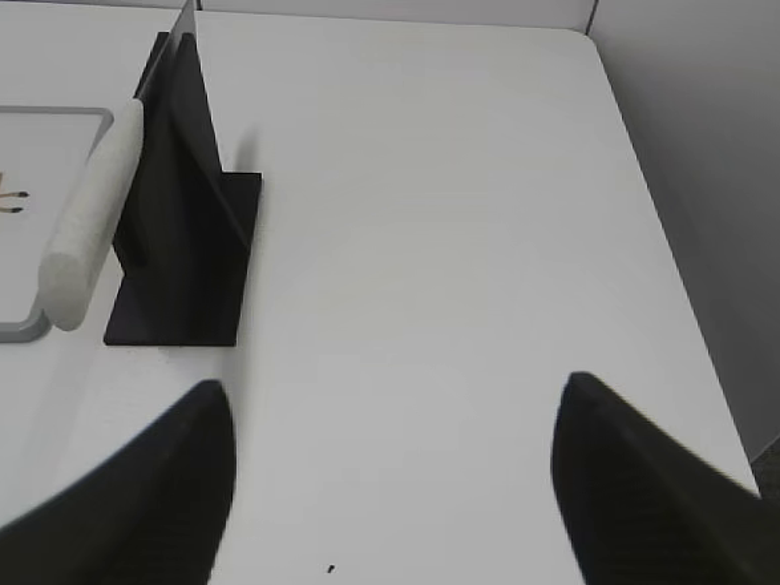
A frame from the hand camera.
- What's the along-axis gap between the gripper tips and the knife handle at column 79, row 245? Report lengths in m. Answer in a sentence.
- Measured along the approach axis, the fingertips are short of the knife handle at column 79, row 245 by 0.143 m.
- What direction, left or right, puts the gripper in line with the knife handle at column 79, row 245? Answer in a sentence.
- From the hand's current position, the knife handle at column 79, row 245 is to the left.
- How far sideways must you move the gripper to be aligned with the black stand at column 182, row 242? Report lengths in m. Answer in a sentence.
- I need to move sideways to line up with the black stand at column 182, row 242, and the move is 0.123 m to the left.
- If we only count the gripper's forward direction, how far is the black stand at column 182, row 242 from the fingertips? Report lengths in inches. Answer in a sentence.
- In the pointing direction, the distance still to close between the jaws and the black stand at column 182, row 242 is 10.5 in.
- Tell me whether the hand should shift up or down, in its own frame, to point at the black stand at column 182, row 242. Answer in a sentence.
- In the gripper's own frame, the vertical direction toward the black stand at column 182, row 242 is down.
